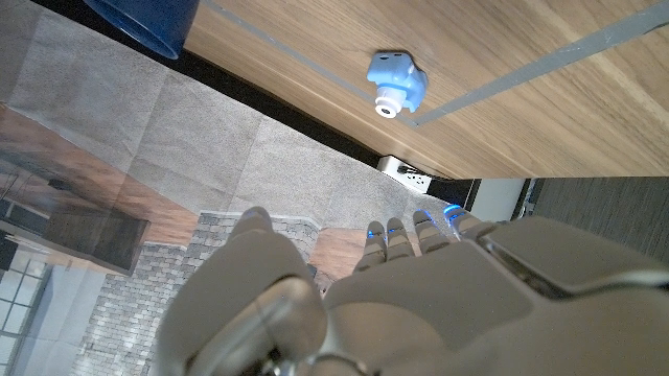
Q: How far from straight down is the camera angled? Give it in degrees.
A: 86 deg
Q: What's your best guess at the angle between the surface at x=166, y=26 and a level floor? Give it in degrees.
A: 87 deg
